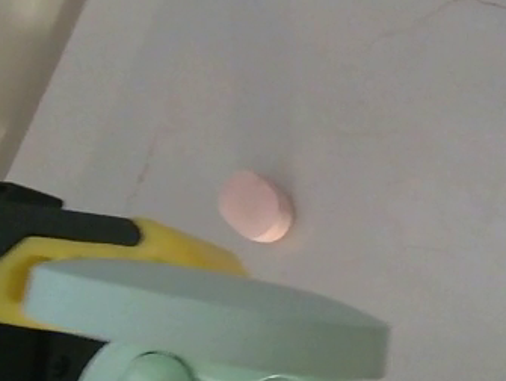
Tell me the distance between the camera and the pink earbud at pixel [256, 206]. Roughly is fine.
approx. 0.42 meters
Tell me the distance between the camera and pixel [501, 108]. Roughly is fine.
approx. 0.35 meters
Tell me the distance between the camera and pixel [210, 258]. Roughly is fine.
approx. 0.13 meters
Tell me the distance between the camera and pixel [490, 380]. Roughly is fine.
approx. 0.31 meters
